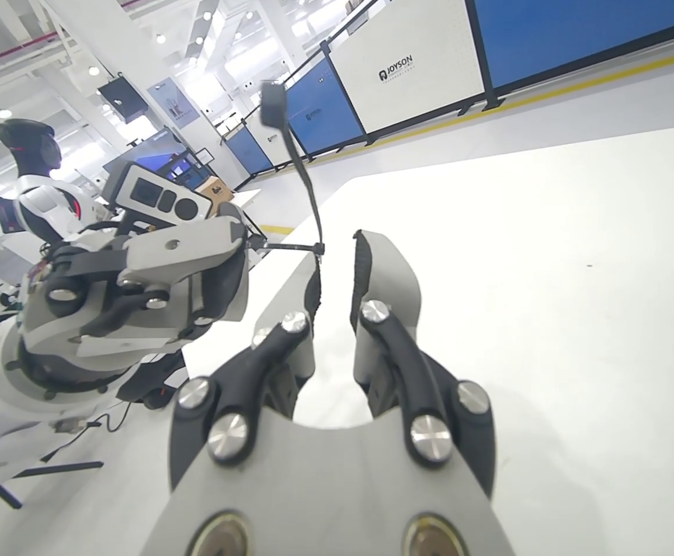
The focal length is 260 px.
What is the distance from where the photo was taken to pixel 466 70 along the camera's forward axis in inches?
79.10

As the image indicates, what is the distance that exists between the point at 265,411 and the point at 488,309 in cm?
24.4

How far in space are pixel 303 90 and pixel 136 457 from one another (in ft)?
12.433

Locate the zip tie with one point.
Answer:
[308, 180]

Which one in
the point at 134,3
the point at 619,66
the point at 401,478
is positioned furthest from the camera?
the point at 134,3

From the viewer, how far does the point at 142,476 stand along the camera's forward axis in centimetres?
138.9

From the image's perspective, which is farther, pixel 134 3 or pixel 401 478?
pixel 134 3

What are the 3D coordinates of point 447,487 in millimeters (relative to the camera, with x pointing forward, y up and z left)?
(56, -42, -23)

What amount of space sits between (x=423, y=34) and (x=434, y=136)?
0.820 metres

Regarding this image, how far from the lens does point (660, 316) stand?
6.87 inches

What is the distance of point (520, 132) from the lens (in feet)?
5.321

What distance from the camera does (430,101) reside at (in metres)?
2.373

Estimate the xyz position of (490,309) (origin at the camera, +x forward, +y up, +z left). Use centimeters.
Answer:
(24.9, -2.9, -15.1)

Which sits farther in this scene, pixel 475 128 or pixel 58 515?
pixel 475 128

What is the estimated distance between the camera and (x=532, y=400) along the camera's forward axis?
0.627 ft

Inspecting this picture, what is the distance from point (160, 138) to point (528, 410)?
4834 mm

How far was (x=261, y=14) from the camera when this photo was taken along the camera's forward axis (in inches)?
172.72

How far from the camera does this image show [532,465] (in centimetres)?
17.3
